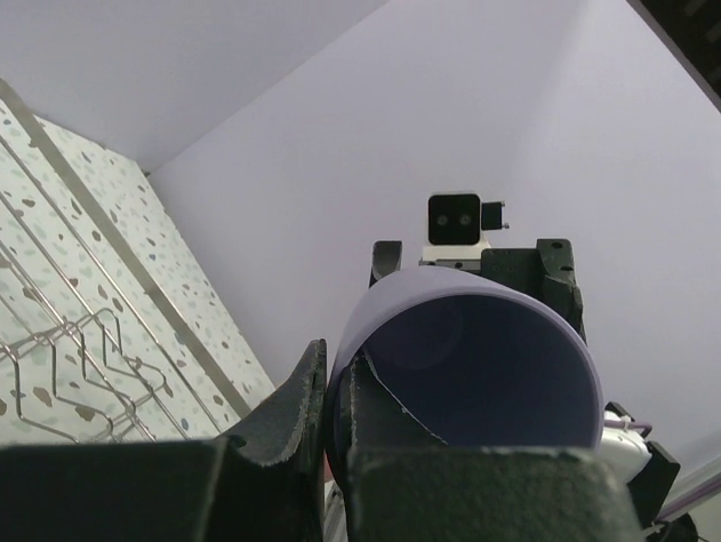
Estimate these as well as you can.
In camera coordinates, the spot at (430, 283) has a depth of 0.13 metres.
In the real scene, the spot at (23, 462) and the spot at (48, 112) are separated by 0.78 metres, point to point.
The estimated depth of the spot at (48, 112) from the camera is 0.64 metres.
